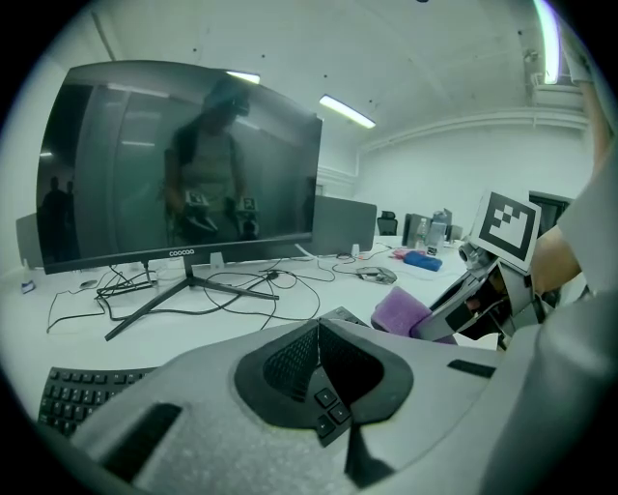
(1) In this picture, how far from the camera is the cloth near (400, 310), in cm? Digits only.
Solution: 15.1
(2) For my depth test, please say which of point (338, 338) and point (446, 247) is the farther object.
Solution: point (446, 247)
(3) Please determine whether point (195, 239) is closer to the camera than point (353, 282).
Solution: yes
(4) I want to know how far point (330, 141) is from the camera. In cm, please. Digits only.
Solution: 299.0
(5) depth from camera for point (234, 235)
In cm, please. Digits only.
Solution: 26.5
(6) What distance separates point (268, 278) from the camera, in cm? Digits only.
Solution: 37.0
